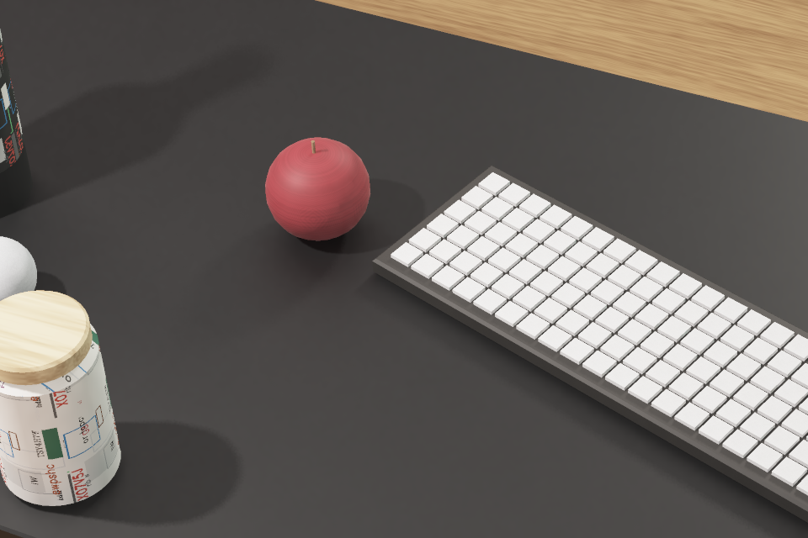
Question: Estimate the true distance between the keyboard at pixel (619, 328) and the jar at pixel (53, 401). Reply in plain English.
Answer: About 0.39 m apart.

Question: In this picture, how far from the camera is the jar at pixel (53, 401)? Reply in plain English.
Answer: 1.46 m, roughly.

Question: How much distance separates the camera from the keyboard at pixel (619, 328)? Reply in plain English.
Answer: Roughly 1.60 m from the viewpoint.

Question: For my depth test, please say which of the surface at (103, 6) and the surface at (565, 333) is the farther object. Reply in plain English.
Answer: The surface at (103, 6) is the farther one.

